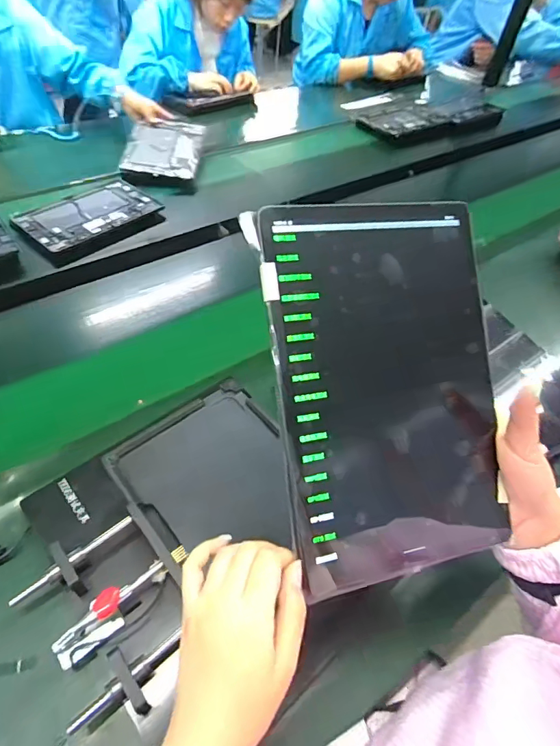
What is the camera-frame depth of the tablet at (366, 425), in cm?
29.7
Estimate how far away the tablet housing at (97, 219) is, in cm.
84.8
